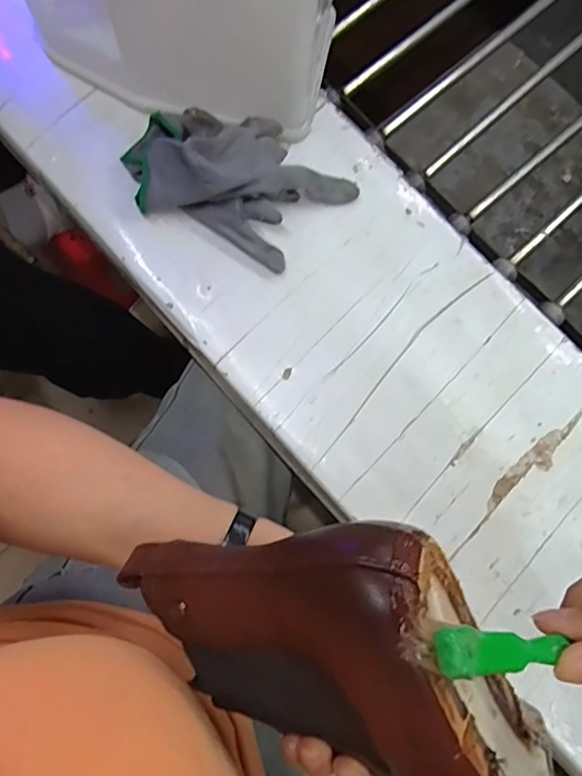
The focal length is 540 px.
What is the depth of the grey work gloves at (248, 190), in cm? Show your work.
Endpoints: (151, 114), (351, 202)
Real size ≈ 17.7 cm
Size in the image = √((351 − 151)² + (202 − 114)²) = 219 px
Distance from the camera = focal length × real size ÷ size in the image = 540 × 17.7 ÷ 219 = 43.6 cm
